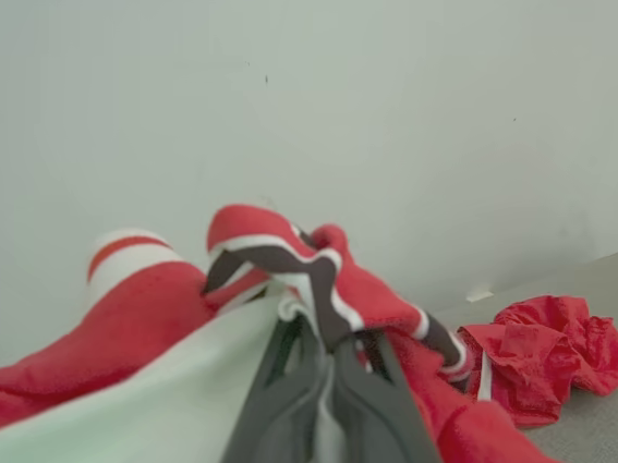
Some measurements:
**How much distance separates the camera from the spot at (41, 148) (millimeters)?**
539 mm

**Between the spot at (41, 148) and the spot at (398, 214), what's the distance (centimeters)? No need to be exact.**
56 cm

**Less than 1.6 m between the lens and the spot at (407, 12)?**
Yes

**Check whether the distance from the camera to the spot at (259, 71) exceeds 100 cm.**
No

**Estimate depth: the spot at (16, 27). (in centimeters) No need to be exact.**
49 cm

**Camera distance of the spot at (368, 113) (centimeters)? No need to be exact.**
79 cm

